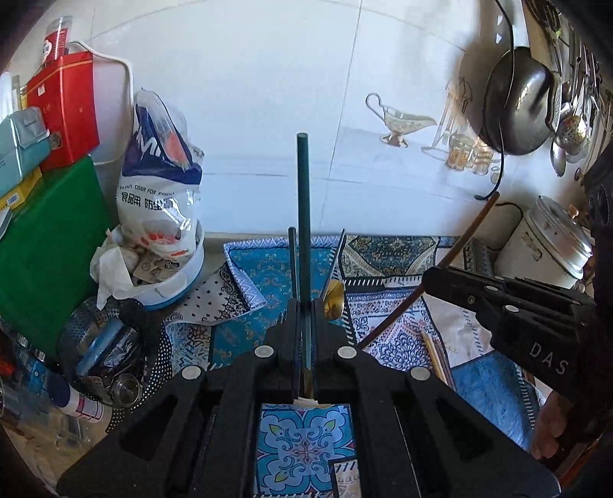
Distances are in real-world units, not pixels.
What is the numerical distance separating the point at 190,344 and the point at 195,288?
103 mm

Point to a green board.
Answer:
(46, 249)

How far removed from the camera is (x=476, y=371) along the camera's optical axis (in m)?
0.319

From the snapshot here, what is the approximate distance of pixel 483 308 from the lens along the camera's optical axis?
8.5 centimetres

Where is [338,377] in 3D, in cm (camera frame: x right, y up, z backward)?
(1.0, -4.4, -7.1)

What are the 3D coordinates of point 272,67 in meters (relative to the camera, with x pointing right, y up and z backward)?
(-0.048, 0.248, -0.256)

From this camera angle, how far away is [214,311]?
355 mm

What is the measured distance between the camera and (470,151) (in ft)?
1.156

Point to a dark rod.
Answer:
[292,261]

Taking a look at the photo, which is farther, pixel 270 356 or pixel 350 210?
pixel 350 210

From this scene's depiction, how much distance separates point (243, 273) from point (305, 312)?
312 mm

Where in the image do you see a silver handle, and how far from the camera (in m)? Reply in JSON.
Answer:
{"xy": [335, 261], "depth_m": 0.490}

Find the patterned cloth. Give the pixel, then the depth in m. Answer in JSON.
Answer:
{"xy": [400, 341], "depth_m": 0.369}

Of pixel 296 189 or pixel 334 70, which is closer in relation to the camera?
pixel 334 70

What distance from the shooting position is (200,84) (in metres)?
0.256

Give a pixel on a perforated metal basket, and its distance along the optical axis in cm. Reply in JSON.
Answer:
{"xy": [115, 345], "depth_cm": 22.2}

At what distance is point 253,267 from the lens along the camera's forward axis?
0.453 meters

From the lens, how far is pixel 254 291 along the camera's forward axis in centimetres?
38.1

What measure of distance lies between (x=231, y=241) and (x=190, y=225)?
14.3 centimetres

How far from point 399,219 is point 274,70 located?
362 mm

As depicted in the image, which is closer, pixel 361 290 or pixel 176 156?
pixel 176 156

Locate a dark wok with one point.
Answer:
[513, 100]

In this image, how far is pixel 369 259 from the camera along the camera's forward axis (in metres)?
0.502
